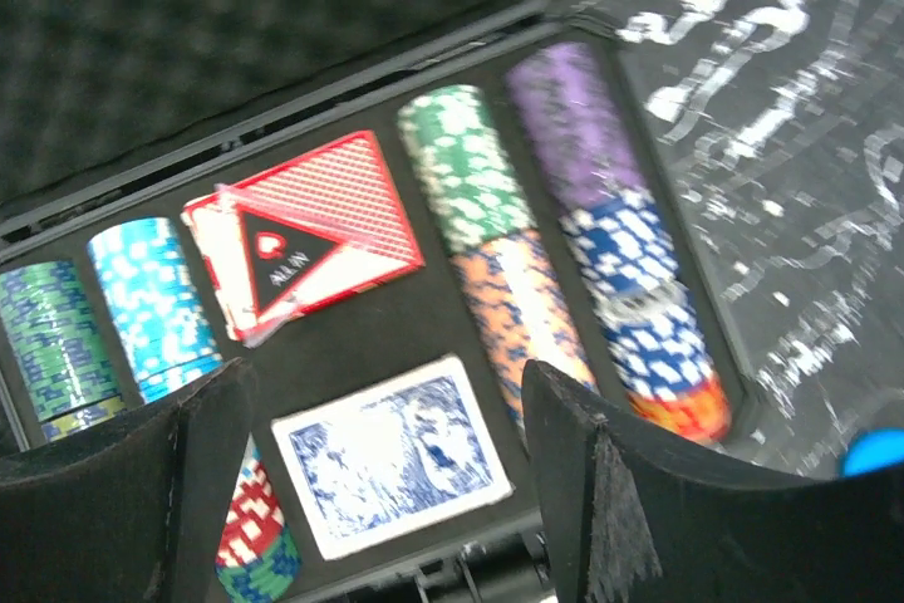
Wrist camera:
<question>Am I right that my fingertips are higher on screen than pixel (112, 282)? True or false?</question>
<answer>False</answer>
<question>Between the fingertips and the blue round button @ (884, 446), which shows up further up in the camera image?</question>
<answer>The fingertips</answer>
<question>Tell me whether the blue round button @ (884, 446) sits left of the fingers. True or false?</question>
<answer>False</answer>
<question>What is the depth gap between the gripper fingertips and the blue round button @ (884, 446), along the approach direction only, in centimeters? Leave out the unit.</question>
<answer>4.1</answer>
